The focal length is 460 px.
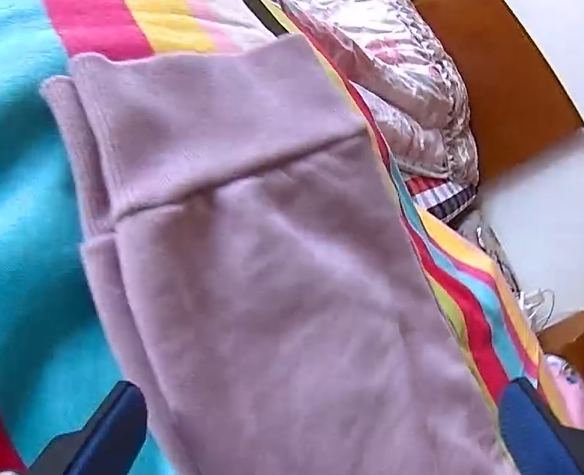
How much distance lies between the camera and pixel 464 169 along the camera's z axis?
1.381m

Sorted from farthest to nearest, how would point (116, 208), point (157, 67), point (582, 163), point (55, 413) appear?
point (582, 163)
point (157, 67)
point (116, 208)
point (55, 413)

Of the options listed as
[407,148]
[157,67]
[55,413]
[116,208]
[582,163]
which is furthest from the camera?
[582,163]

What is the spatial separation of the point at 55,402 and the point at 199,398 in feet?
0.152

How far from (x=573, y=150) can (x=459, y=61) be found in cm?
51.6

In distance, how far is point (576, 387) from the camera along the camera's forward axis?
3.937ft

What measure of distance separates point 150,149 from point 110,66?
0.131ft

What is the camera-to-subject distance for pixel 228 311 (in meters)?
0.158

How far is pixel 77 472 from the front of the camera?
0.076 m

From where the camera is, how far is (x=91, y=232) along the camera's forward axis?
0.142 meters

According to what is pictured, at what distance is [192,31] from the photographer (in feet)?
0.737

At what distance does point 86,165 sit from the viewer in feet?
0.479

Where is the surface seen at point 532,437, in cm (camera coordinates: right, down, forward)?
(5.5, 4.6, 8.9)

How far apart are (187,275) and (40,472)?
0.085m

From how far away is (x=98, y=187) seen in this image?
14.7cm

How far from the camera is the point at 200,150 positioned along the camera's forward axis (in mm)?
173

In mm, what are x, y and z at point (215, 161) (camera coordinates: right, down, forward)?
(-29, -29, 173)

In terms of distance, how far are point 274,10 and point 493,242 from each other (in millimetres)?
1355

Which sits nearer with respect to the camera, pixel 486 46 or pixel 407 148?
pixel 407 148

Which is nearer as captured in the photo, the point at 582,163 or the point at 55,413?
the point at 55,413

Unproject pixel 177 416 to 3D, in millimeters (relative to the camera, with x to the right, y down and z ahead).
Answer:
(-36, 55, 133)

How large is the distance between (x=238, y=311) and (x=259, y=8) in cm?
26.5

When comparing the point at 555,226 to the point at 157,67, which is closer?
the point at 157,67
